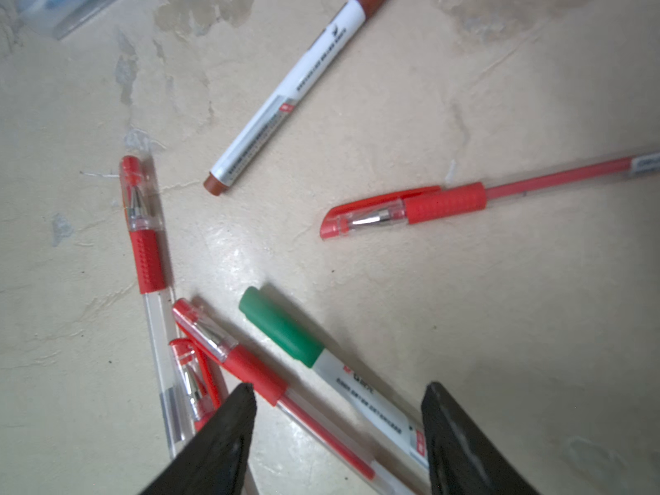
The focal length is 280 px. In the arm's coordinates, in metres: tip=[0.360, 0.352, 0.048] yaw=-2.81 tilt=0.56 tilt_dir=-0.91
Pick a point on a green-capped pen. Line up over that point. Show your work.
Green-capped pen: pixel (359, 397)
Spot straight below the gripper: (352, 374)
Offset right in the picture ≈ 0.003 m
Offset up in the picture ≈ -0.010 m
Picture right, in the arm's axes = (cos(yaw), sin(yaw)) = (cos(-2.81), sin(-2.81)) = (-0.946, -0.326)
Picture up, in the arm's axes = (-sin(yaw), cos(yaw)) = (0.326, -0.946)
Move = offset right × picture right + offset up × picture up = 0.003 × (-0.946, -0.326) + (-0.010) × (0.326, -0.946) = (-0.006, 0.008) m
Goal = tip + move = (0.360, 0.352) + (-0.006, 0.008) = (0.354, 0.360) m
Length of the move = √((-0.006)² + 0.008²) = 0.010 m
Lined up already (within 0.02 m)? 0.010 < 0.02, so yes
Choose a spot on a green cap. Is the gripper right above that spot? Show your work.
Green cap: pixel (280, 333)
Spot straight below the gripper: (352, 374)
Offset right in the picture ≈ -0.031 m
Offset up in the picture ≈ 0.016 m
Picture right, in the arm's axes = (cos(yaw), sin(yaw)) = (cos(-2.81), sin(-2.81)) = (-0.946, -0.326)
Picture up, in the arm's axes = (-sin(yaw), cos(yaw)) = (0.326, -0.946)
Move = offset right × picture right + offset up × picture up = -0.031 × (-0.946, -0.326) + 0.016 × (0.326, -0.946) = (0.035, -0.005) m
Goal = tip + move = (0.360, 0.352) + (0.035, -0.005) = (0.395, 0.347) m
Length of the move = √(0.035² + (-0.005)²) = 0.035 m
Lined up (within 0.02 m)? 0.035 ≥ 0.02, so no
